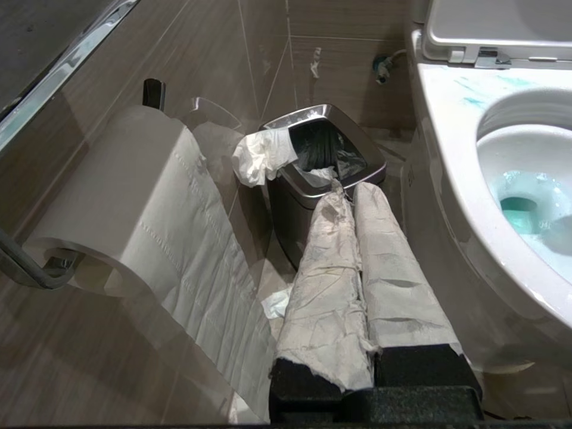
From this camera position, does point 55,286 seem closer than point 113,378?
Yes

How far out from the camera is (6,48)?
5.22 inches

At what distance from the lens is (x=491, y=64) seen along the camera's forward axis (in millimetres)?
610

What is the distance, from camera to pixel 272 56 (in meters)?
0.88

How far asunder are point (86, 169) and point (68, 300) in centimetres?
13.0

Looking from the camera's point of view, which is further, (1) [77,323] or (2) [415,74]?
(2) [415,74]

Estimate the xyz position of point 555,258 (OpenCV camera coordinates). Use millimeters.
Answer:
(423, 69, 580)

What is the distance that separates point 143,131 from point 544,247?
629 millimetres

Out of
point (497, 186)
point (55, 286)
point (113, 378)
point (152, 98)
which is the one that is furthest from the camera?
point (497, 186)

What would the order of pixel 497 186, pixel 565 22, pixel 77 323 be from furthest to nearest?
pixel 497 186 > pixel 565 22 > pixel 77 323

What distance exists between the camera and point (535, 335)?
429 millimetres

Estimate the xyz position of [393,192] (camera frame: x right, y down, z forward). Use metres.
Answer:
(0.296, -0.061, 1.058)

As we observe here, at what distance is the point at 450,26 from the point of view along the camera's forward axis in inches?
22.99

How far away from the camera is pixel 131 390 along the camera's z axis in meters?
0.41

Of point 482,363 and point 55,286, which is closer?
point 55,286

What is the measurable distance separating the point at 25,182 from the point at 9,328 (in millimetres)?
94

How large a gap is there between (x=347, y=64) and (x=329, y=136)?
1.239 feet

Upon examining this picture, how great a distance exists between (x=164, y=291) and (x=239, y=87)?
0.49 m

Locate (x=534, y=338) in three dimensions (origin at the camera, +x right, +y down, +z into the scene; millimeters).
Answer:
(302, 151, 450)

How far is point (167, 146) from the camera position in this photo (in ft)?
0.84

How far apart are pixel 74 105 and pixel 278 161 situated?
1.352ft

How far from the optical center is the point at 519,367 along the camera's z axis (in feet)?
2.39

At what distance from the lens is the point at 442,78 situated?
0.61 metres
